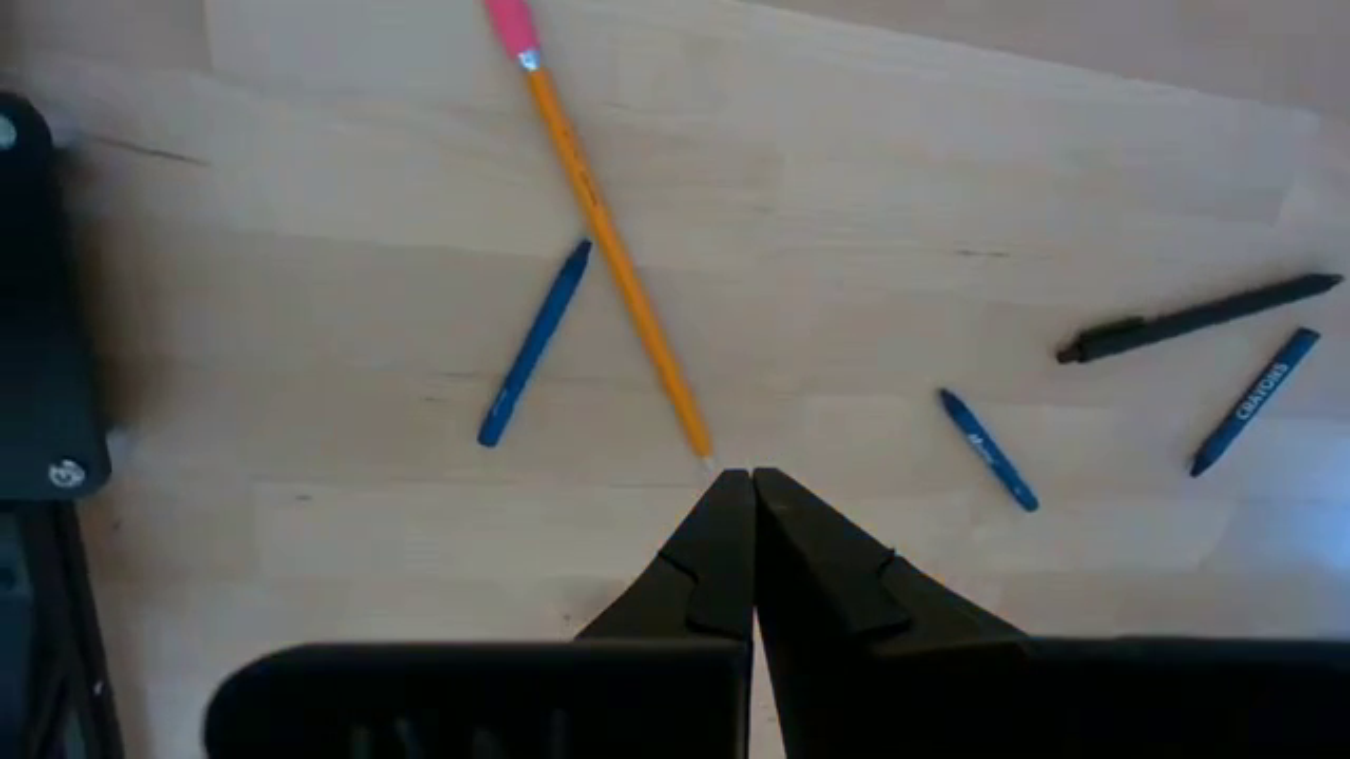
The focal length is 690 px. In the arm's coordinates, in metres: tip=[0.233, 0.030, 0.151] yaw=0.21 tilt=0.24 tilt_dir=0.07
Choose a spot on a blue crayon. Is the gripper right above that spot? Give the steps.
Blue crayon: pixel (532, 342)
Spot straight below the gripper: (605, 279)
Offset right in the image ~ -0.029 m
Offset up in the image ~ -0.021 m
Image right, in the arm's axes = (cos(yaw), sin(yaw)) = (cos(0.21), sin(0.21)) = (0.978, 0.208)
Image up, in the arm's axes = (-sin(yaw), cos(yaw)) = (-0.208, 0.978)
Move = offset right * image right + offset up * image up = -0.029 * (0.978, 0.208) + (-0.021) * (-0.208, 0.978) = (-0.024, -0.027) m
New position = tip + move = (0.233, 0.030) + (-0.024, -0.027) = (0.209, 0.003) m
Distance to move = sqrt((-0.024)**2 + (-0.027)**2) = 0.036 m
Lined up (within 0.02 m)? 0.036 >= 0.02, so no
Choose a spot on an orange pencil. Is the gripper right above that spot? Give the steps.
Orange pencil: pixel (614, 243)
Spot straight below the gripper: (605, 279)
Offset right in the image ~ 0.003 m
Offset up in the image ~ 0.015 m
Image right, in the arm's axes = (cos(yaw), sin(yaw)) = (cos(0.21), sin(0.21)) = (0.978, 0.208)
Image up, in the arm's axes = (-sin(yaw), cos(yaw)) = (-0.208, 0.978)
Move = offset right * image right + offset up * image up = 0.003 * (0.978, 0.208) + 0.015 * (-0.208, 0.978) = (0.000, 0.015) m
New position = tip + move = (0.233, 0.030) + (0.000, 0.015) = (0.233, 0.045) m
Distance to move = sqrt(0.000**2 + 0.015**2) = 0.015 m
Lined up (within 0.02 m)? 0.015 < 0.02, so yes
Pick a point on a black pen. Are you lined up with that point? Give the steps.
Black pen: pixel (1201, 317)
Spot straight below the gripper: (605, 279)
Offset right in the image ~ 0.275 m
Offset up in the image ~ -0.031 m
Image right, in the arm's axes = (cos(yaw), sin(yaw)) = (cos(0.21), sin(0.21)) = (0.978, 0.208)
Image up, in the arm's axes = (-sin(yaw), cos(yaw)) = (-0.208, 0.978)
Move = offset right * image right + offset up * image up = 0.275 * (0.978, 0.208) + (-0.031) * (-0.208, 0.978) = (0.275, 0.027) m
New position = tip + move = (0.233, 0.030) + (0.275, 0.027) = (0.508, 0.057) m
Distance to move = sqrt(0.275**2 + 0.027**2) = 0.276 m
Lined up (within 0.02 m)? 0.276 >= 0.02, so no
